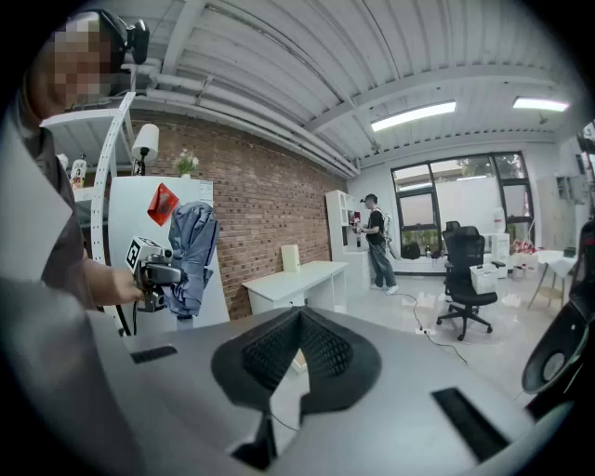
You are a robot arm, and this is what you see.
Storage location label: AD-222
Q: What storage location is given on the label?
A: The storage location given is AD-222.
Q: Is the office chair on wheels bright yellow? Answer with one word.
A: No
Q: Based on this photo, what's the distance between the umbrella at <192, 246> and the spot at pixel <365, 251>? A rough figure will do.
A: around 253 cm
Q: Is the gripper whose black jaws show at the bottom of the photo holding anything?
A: No, its black jaws don't appear to be holding anything.
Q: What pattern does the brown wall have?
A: The brown wall has a pattern of rows of bricks.
Q: What depth does the camera see the umbrella at <192, 246> at? A rough figure will do.
A: around 22 cm
